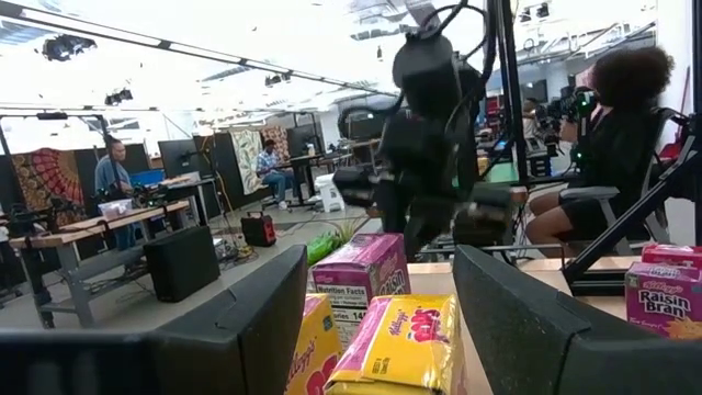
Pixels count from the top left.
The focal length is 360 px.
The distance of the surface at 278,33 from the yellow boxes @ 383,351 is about 5.67 metres.
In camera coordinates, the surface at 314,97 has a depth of 5.74 metres.
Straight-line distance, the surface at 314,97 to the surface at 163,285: 3.60 metres.
